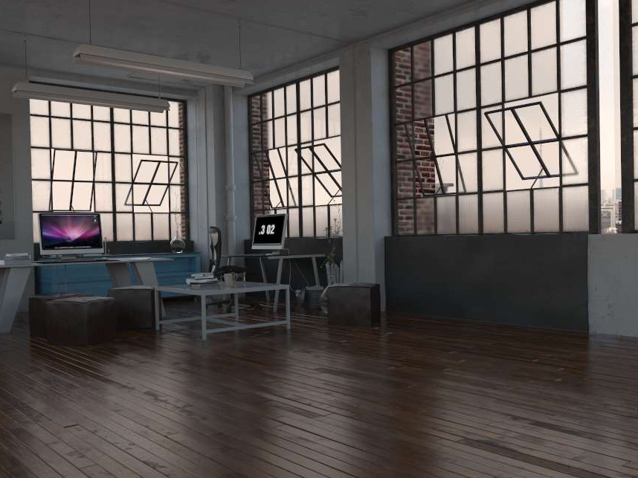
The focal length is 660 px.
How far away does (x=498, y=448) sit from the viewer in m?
2.84

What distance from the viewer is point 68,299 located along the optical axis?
5.89 meters

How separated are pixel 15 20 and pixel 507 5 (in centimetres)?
506

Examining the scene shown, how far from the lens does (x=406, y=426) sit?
3176 mm

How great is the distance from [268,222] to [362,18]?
3.02 metres

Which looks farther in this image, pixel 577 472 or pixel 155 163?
pixel 155 163

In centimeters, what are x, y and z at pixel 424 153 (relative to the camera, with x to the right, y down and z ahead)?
(121, -99, 767)

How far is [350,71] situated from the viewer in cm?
814

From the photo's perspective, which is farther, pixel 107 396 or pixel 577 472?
pixel 107 396

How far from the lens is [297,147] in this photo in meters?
9.51

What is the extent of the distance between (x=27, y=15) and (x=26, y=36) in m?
0.74

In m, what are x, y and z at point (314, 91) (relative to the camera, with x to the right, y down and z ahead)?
(-0.06, -2.04, 9.17)

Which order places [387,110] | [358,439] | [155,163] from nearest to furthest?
1. [358,439]
2. [387,110]
3. [155,163]

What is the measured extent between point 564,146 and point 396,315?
2.56 m

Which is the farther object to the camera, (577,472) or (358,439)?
(358,439)

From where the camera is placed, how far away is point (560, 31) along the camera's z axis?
251 inches

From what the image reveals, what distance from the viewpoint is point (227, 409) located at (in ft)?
11.6

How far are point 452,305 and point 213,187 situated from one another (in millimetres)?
4427

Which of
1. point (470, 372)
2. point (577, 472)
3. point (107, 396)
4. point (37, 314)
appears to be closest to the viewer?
point (577, 472)

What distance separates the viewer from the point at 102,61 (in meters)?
5.93

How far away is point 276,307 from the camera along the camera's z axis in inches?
324

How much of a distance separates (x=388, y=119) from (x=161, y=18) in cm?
288

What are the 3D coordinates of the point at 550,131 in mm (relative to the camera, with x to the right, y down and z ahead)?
(2210, -1022, 6400)
